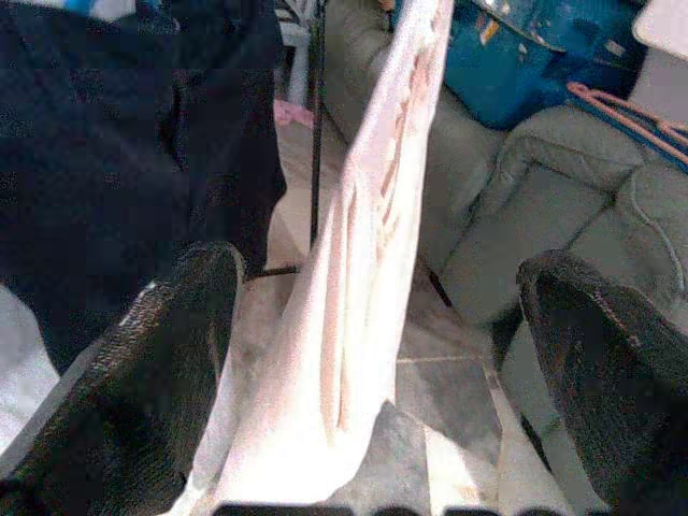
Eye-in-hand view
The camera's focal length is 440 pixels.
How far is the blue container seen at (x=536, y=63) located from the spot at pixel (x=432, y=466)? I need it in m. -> The spot at pixel (x=432, y=466) lies at a distance from the blue container seen at (x=536, y=63) of about 0.797 metres.
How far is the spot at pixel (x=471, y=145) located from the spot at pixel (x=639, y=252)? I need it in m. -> The spot at pixel (x=639, y=252) lies at a distance from the spot at pixel (x=471, y=145) of about 0.383 metres.
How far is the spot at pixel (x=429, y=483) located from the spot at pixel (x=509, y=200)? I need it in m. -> The spot at pixel (x=509, y=200) lies at a distance from the spot at pixel (x=429, y=483) of about 0.573 metres.
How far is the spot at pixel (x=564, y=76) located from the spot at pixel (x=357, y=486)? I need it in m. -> The spot at pixel (x=357, y=486) lies at a distance from the spot at pixel (x=564, y=76) of about 0.872 metres.
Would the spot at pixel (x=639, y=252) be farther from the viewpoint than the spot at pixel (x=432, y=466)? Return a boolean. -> false
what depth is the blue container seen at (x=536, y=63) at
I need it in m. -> The camera sees the blue container seen at (x=536, y=63) at a depth of 0.833 metres.
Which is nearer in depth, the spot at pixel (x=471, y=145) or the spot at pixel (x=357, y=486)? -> Comparing how far the spot at pixel (x=471, y=145) and the spot at pixel (x=357, y=486) are from the camera, the nearer is the spot at pixel (x=357, y=486).
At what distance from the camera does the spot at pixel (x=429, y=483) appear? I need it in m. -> The distance from the camera to the spot at pixel (x=429, y=483) comes out to 0.821 metres.
